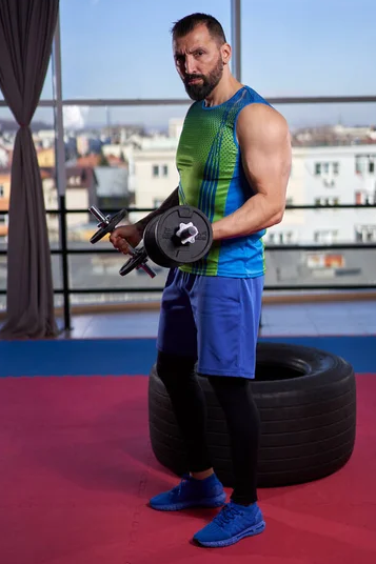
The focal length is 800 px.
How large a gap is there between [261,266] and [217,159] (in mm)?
330

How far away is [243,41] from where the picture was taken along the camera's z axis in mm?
5529

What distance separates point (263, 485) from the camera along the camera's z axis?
2.58 metres

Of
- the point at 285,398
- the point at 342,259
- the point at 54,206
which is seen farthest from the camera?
the point at 342,259

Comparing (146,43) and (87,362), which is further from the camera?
(146,43)

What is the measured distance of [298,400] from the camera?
2.57m

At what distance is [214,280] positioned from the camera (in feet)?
7.09

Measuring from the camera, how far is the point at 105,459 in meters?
2.89

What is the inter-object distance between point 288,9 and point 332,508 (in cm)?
1303

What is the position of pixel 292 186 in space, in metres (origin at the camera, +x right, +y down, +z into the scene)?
(1.14, -1.04, 8.76)

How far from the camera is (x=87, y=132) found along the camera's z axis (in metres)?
10.5

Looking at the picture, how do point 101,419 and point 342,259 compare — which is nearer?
point 101,419

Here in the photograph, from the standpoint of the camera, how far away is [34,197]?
5.15m

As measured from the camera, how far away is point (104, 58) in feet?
36.2

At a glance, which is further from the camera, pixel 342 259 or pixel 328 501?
pixel 342 259

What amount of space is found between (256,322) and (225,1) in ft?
13.4

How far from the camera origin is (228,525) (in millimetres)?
2198

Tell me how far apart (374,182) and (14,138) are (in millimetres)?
17327

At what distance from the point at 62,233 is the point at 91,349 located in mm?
953

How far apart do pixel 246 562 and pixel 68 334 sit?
327 cm

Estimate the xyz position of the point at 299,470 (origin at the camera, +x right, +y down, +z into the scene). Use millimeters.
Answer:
(361, 612, 2584)

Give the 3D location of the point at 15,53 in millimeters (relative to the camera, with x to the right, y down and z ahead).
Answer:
(-1101, -1461, 5090)

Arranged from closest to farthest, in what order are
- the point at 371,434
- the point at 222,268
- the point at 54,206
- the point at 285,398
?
the point at 222,268
the point at 285,398
the point at 371,434
the point at 54,206
